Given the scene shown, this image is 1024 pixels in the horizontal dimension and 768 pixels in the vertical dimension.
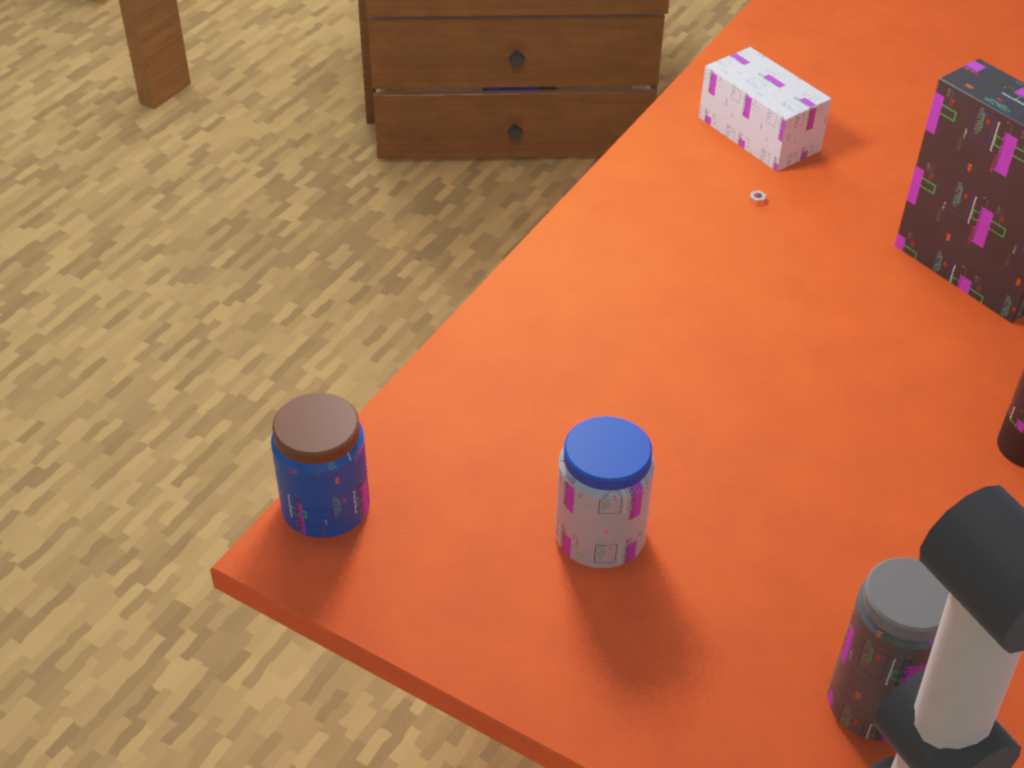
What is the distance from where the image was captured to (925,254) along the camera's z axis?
4.919ft

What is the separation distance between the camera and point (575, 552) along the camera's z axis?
1203 mm

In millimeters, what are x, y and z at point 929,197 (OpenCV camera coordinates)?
(436, -195, 1459)

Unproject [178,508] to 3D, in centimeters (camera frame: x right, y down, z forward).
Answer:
(-49.0, 18.3, 205.1)

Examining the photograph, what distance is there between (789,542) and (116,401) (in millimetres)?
1306

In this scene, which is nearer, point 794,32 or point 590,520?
point 590,520

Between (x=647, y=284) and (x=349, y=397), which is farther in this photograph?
(x=349, y=397)

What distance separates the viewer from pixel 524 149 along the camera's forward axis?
263.7 centimetres

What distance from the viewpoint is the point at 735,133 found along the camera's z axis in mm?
1657

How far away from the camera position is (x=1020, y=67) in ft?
5.880

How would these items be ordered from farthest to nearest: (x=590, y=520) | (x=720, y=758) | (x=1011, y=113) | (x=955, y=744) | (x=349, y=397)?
1. (x=349, y=397)
2. (x=1011, y=113)
3. (x=590, y=520)
4. (x=720, y=758)
5. (x=955, y=744)

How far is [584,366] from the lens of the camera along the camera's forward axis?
139.1cm

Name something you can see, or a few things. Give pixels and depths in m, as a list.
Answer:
- box (764, 108): 1.596 m

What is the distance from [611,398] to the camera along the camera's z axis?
136.0 centimetres

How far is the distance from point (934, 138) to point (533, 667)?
2.270ft

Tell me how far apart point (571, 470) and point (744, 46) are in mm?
882

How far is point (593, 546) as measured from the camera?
118.6cm

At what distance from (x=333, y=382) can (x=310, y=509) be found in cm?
105.4
